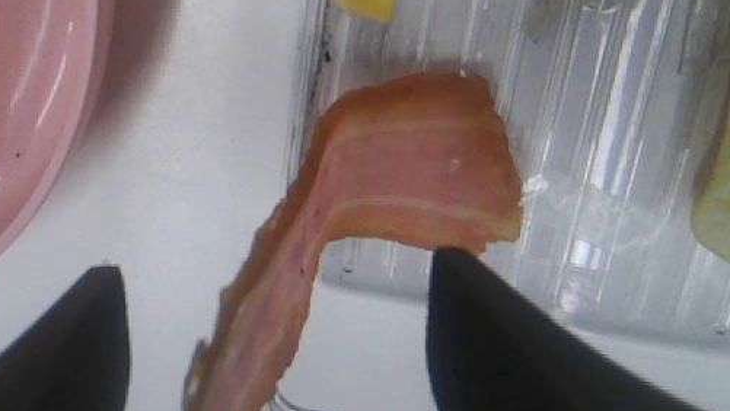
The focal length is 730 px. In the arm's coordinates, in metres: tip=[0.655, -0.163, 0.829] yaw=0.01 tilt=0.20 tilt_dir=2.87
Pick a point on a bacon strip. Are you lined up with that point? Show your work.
Bacon strip: pixel (407, 165)
Where the gripper would land: (265, 309)
Gap right in the image ~ 0.024 m
Gap up in the image ~ 0.003 m
Image right, in the arm's axes = (cos(yaw), sin(yaw)) = (cos(0.01), sin(0.01)) = (1.000, 0.010)
Image up, in the arm's axes = (-sin(yaw), cos(yaw)) = (-0.010, 1.000)
Move = gap right * image right + gap up * image up = 0.024 * (1.000, 0.010) + 0.003 * (-0.010, 1.000) = (0.024, 0.003) m
New position = tip + move = (0.655, -0.163) + (0.024, 0.003) = (0.679, -0.160) m
Distance to move = sqrt(0.024**2 + 0.003**2) = 0.024 m
Lined up (within 0.02 m)? 0.024 >= 0.02, so no
